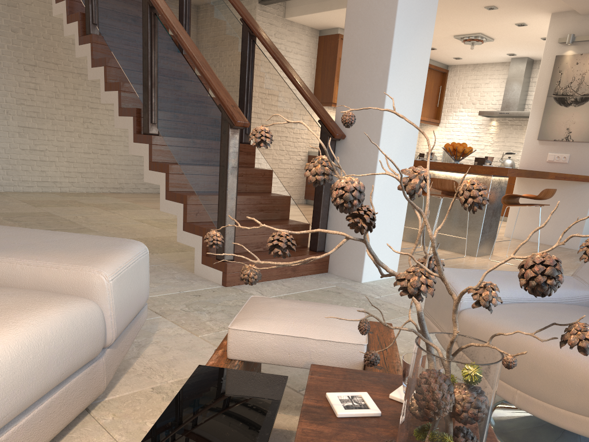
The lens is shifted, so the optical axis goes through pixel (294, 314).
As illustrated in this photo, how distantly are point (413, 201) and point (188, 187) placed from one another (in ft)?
9.62

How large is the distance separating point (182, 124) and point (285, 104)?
0.93m

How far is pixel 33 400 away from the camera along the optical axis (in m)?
1.30

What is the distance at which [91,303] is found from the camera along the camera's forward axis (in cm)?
157

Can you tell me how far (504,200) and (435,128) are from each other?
629 centimetres

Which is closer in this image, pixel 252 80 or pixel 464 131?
pixel 252 80

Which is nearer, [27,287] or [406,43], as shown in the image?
[27,287]

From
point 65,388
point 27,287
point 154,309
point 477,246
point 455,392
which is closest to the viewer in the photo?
point 455,392

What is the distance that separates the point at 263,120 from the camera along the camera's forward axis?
4.20m

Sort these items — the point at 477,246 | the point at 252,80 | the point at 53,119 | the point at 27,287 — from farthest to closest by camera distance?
the point at 53,119 → the point at 477,246 → the point at 252,80 → the point at 27,287

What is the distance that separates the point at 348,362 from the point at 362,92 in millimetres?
2705

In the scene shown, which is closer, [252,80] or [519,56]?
[252,80]

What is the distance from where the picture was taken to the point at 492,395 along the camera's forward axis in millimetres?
656

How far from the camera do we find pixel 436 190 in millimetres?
5507

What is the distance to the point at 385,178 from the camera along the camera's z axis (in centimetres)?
362

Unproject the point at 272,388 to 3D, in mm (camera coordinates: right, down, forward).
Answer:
(-55, 189, 1286)

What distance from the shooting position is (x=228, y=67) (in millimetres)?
4422

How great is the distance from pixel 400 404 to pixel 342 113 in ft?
10.0

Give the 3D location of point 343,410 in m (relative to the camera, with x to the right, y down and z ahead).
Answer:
(0.10, 0.20, 1.04)

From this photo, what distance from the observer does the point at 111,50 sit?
407cm

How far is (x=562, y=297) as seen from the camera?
6.47 feet

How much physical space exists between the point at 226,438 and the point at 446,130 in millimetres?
10734

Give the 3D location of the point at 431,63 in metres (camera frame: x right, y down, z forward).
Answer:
(2.66, -4.89, 9.77)
